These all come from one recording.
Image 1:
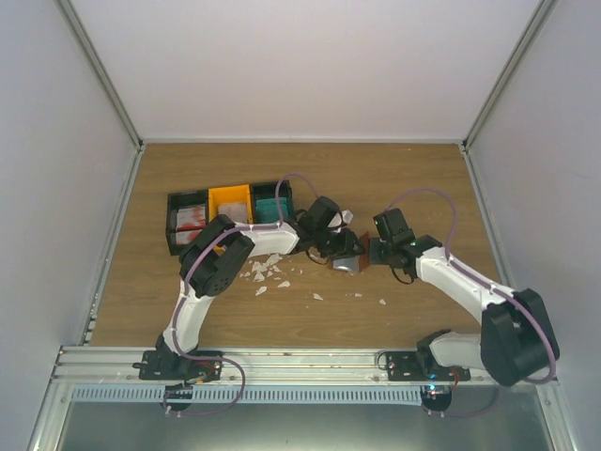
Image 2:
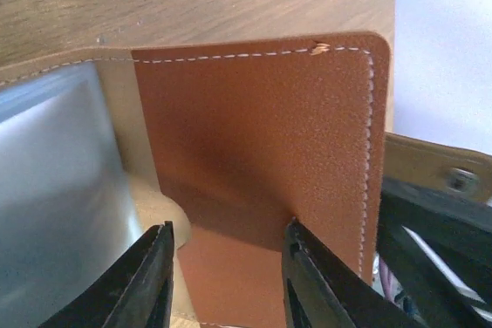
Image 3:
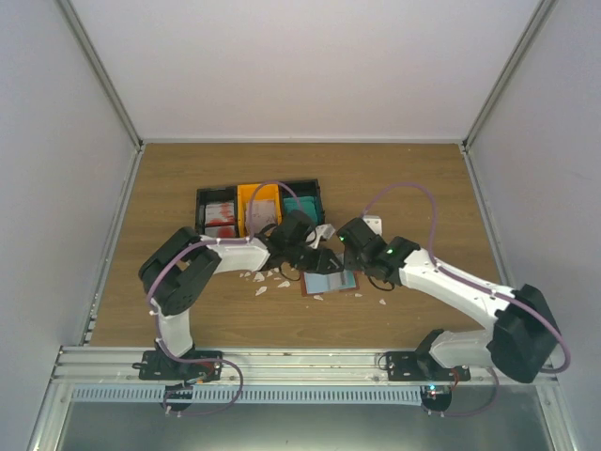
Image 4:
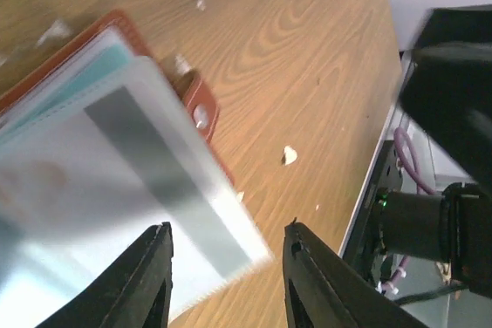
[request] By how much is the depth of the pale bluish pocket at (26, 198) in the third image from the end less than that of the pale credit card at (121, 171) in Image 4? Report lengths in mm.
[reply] 29 mm.
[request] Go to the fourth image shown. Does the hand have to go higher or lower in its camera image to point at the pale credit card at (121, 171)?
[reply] Up.
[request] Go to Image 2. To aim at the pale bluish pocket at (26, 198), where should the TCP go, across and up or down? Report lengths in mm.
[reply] Left by 48 mm, up by 20 mm.
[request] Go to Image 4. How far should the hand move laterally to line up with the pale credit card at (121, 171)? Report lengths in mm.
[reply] Left by 34 mm.
